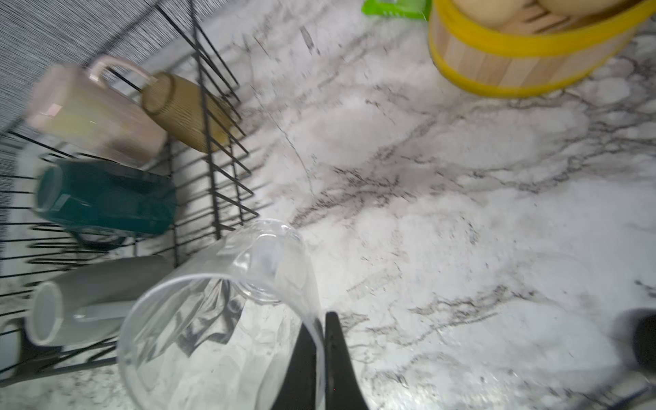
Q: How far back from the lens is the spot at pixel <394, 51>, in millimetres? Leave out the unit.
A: 270
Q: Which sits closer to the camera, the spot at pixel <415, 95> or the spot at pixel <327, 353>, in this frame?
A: spot at pixel <327, 353>
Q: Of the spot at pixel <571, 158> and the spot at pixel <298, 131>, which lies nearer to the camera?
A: spot at pixel <571, 158>
